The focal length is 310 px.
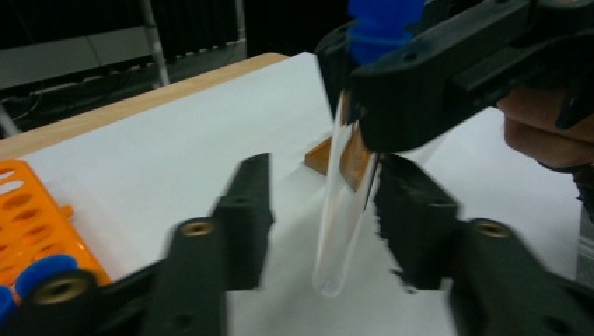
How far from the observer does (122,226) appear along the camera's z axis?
26.7 centimetres

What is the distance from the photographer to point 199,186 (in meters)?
0.311

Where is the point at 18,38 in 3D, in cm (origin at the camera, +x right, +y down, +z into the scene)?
(-132.8, -62.2, 144.5)

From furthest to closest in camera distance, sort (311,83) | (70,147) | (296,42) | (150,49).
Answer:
1. (150,49)
2. (296,42)
3. (311,83)
4. (70,147)

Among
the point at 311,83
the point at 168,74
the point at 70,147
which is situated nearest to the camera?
the point at 70,147

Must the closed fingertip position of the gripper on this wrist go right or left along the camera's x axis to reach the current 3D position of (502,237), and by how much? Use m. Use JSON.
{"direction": "right", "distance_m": 0.037}

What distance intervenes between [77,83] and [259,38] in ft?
4.176

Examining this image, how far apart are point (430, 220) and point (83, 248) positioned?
0.688 feet

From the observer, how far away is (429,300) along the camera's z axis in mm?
225

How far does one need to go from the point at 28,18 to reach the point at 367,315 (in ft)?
6.551

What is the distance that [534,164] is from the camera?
0.371 m

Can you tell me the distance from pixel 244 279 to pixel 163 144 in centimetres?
32.4

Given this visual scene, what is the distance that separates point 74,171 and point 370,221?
12.24 inches

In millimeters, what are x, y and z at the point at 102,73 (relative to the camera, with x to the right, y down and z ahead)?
(-1253, -615, 1946)

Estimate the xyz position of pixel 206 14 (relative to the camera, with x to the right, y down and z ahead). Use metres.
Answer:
(-0.680, -1.157, 2.270)

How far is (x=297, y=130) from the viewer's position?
15.92 inches

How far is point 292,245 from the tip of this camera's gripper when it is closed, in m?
0.157

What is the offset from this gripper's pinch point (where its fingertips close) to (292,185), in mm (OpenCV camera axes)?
(-15, 10, 206)

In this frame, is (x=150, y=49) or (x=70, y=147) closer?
(x=70, y=147)

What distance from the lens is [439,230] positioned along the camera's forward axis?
7.6 cm

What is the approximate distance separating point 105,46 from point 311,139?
5.316 ft

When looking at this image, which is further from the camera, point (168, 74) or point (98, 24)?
point (168, 74)

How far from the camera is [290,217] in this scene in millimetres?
284

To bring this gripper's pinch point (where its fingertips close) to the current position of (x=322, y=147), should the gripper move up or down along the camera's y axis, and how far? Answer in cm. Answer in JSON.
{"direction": "up", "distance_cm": 3.2}

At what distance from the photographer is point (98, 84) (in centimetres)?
191.3

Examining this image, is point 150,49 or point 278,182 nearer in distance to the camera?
point 278,182

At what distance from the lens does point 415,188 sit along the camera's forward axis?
0.082 meters
